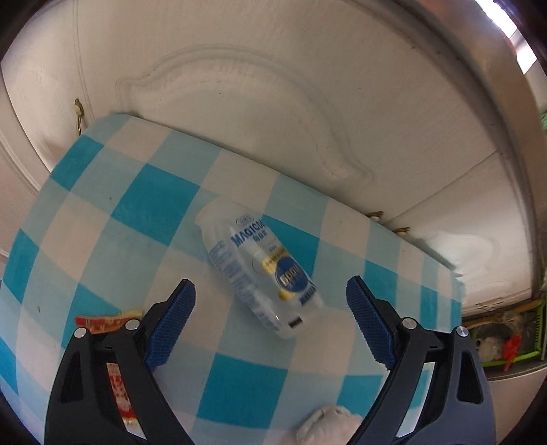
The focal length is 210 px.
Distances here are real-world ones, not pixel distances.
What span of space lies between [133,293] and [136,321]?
61 mm

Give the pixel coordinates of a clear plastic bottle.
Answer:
[259,267]

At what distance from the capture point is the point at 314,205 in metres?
0.196

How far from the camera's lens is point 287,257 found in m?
0.123

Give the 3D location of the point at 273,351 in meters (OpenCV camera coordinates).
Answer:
(0.002, 0.092, 0.132)

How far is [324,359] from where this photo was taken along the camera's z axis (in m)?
0.140

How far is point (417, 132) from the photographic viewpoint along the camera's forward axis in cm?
12.1

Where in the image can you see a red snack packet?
[116,377]

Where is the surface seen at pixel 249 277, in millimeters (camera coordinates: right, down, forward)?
(-11, 29, 112)

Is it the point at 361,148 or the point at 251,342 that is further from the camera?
the point at 361,148

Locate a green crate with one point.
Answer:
(506, 335)

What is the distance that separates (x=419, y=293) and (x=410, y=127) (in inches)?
7.89

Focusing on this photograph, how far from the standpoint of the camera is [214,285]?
0.138 m

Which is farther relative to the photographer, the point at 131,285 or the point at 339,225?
the point at 339,225

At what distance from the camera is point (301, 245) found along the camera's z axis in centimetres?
17.4

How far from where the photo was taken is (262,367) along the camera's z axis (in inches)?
4.89

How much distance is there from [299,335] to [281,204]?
4.34 inches

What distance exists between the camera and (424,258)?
23.3 cm

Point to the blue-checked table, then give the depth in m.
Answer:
[154,205], 0.144 m

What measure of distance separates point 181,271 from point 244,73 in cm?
14.7

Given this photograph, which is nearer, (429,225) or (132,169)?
(132,169)

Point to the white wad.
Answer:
(328, 424)
